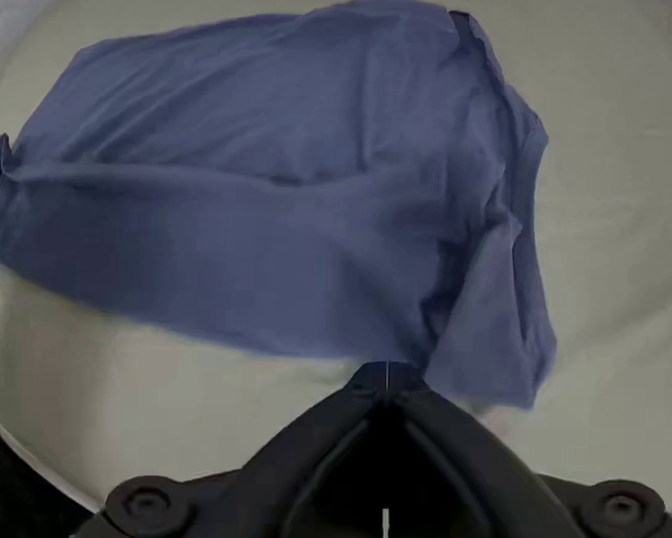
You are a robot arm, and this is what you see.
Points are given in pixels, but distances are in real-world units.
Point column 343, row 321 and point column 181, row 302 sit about 0.116 m from each other.
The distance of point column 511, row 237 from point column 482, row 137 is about 0.102 m.
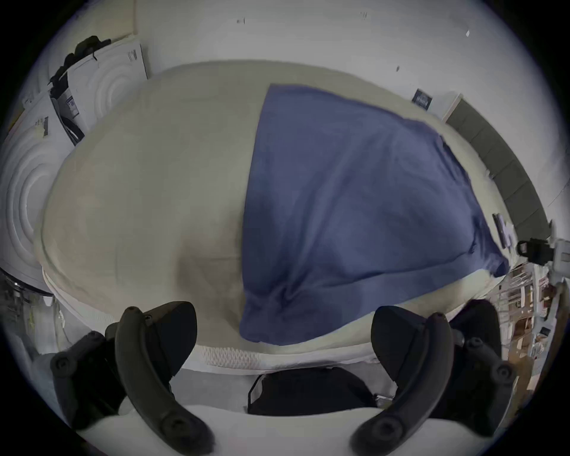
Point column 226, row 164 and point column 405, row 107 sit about 0.774 m from each other.
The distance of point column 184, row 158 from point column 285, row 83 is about 0.337 m.
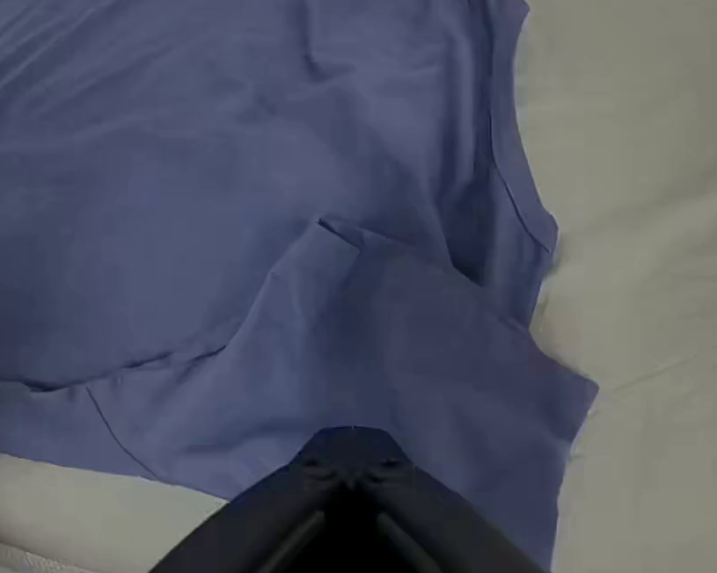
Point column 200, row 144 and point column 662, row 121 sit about 0.294 m from each other.
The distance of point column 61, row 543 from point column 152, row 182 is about 0.212 m.
